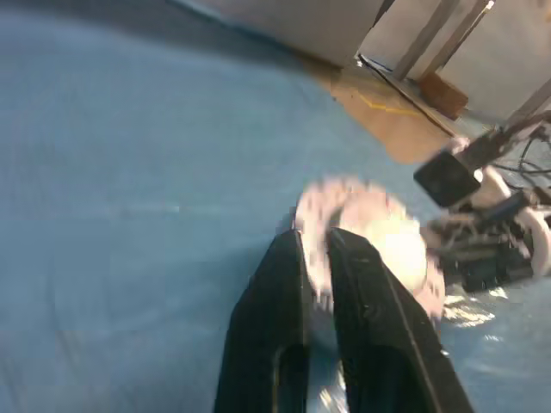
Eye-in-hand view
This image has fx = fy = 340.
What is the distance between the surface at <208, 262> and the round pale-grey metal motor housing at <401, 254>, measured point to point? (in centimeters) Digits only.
11.0
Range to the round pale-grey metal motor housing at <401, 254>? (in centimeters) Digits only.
16.1
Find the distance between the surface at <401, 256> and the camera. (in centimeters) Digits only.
16.0
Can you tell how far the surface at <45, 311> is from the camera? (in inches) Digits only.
5.7
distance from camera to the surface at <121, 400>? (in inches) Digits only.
5.2
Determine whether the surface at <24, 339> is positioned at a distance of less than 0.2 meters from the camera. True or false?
True.
